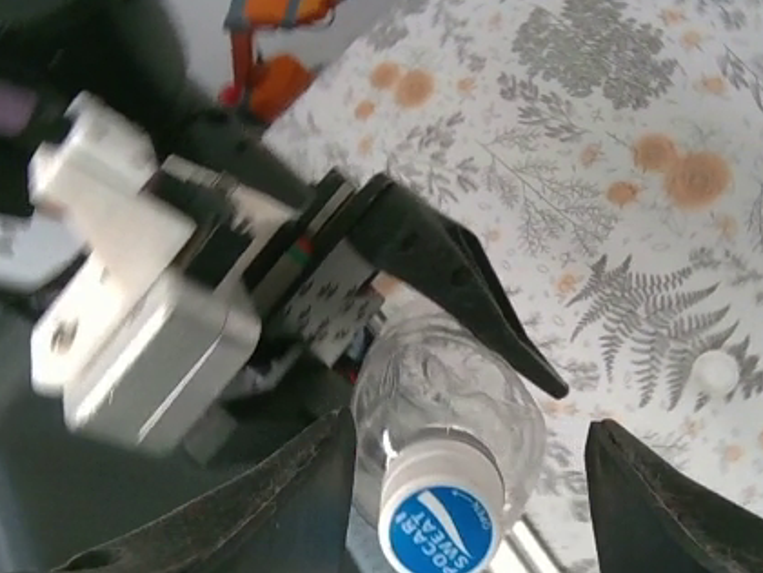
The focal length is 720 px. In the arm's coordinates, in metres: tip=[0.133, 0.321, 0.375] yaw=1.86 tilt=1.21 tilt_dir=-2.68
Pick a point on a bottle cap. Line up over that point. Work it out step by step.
Bottle cap: pixel (444, 493)
Spot straight below the gripper: (711, 518)
Gap right in the image ≈ -0.013 m
Gap up in the image ≈ -0.012 m, after correcting for the viewing angle (in raw pixels, the point is above the landing spot)
Image right, in the arm's axes = (cos(yaw), sin(yaw)) = (cos(1.86), sin(1.86)) = (-0.285, 0.958)
Image up, in the arm's axes = (-sin(yaw), cos(yaw)) = (-0.958, -0.285)
Move = gap right × image right + gap up × image up = -0.013 × (-0.285, 0.958) + (-0.012) × (-0.958, -0.285) = (0.015, -0.009) m
New position = tip + move = (0.133, 0.321) + (0.015, -0.009) = (0.148, 0.312) m
Distance to move = √(0.015² + (-0.009)²) = 0.017 m
Lined up to begin with (within 0.02 m)? 0.017 < 0.02, so yes
